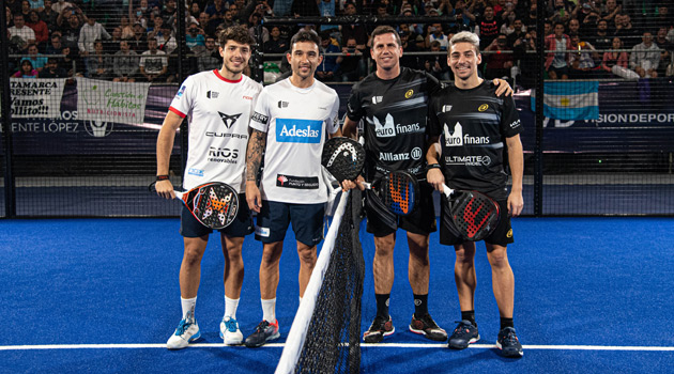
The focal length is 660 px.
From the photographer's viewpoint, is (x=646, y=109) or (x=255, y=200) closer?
(x=255, y=200)

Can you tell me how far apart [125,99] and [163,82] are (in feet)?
2.35

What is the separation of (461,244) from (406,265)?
2174mm

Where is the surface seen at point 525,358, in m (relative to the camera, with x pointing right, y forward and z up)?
(1.18, 4.11, -1.07)

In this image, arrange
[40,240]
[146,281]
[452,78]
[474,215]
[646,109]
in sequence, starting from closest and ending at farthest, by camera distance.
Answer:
[474,215] → [146,281] → [40,240] → [646,109] → [452,78]

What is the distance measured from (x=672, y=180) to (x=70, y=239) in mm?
9862

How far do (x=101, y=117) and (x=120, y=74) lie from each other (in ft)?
3.83

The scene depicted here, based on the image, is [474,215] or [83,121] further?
[83,121]

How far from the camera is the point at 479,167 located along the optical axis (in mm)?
4234

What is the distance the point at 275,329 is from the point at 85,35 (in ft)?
31.8

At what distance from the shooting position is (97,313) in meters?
5.02

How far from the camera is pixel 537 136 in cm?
882

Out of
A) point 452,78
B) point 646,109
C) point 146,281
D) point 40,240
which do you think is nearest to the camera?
point 146,281

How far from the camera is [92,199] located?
1080 centimetres

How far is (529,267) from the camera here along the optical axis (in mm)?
6367

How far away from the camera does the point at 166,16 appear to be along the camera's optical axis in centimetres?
1301

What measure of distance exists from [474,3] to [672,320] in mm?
8671

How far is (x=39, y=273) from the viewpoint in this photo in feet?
20.6

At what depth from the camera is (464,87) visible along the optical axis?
4262mm

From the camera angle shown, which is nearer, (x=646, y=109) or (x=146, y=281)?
(x=146, y=281)

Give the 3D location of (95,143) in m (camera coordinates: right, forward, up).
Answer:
(-3.74, 10.25, 0.67)

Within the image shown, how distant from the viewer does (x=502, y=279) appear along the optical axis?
4281 millimetres

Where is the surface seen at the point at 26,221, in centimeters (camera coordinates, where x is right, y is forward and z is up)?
(-424, 901, -47)
